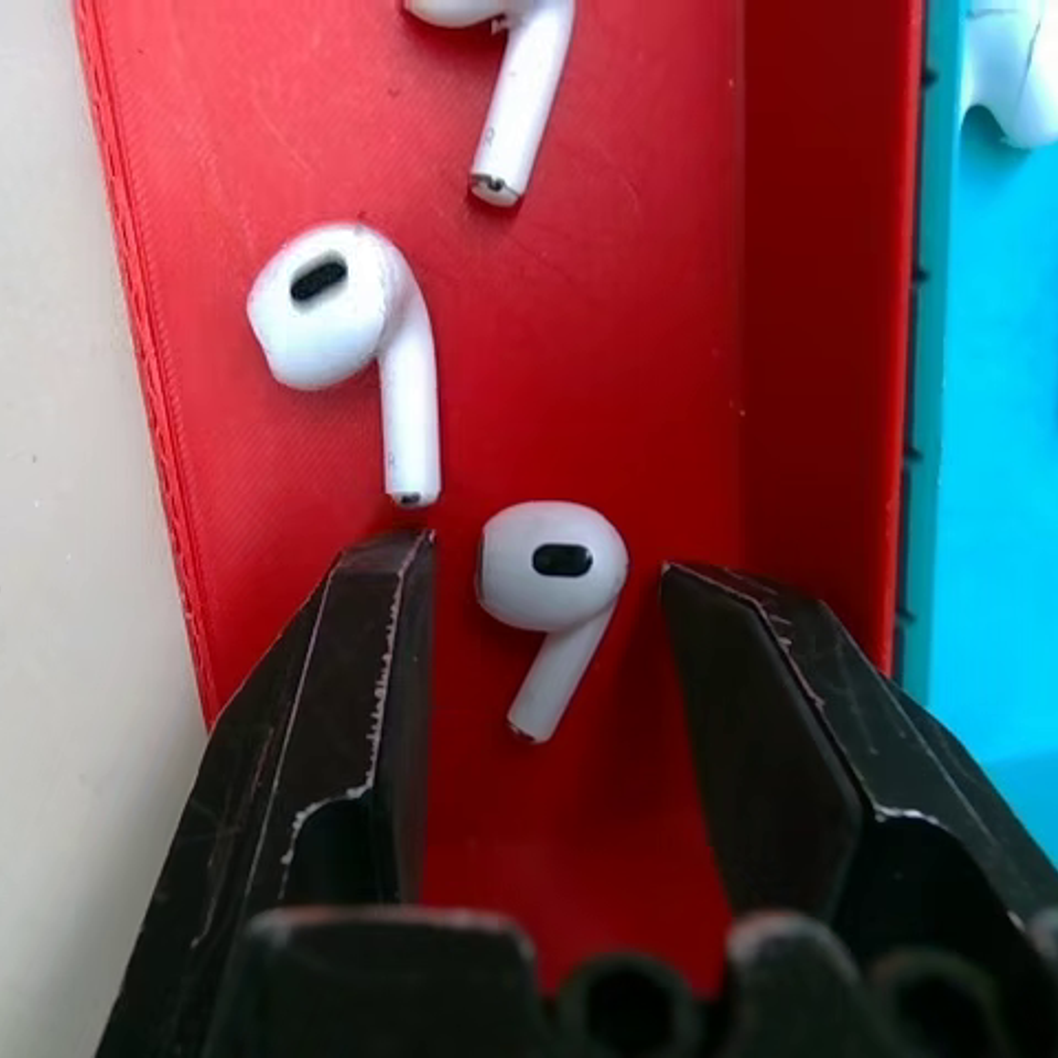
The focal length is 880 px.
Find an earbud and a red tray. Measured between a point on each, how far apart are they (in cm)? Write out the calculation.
Earbud: pixel (333, 303), depth ≈ 8.4 cm
Red tray: pixel (671, 353), depth ≈ 10.2 cm
Offset in the image plane ≈ 3.6 cm
Depth offset = 10.2 - 8.4 = 1.8 cm
Straight-line distance = √(offset in the image plane² + depth offset²) = √(3.6² + 1.8²) = 4.0 cm
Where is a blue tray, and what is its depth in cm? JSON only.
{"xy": [1054, 527], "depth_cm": 11.5}
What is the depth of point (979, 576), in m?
0.115
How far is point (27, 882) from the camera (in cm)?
10.8
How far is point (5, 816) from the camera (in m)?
0.106
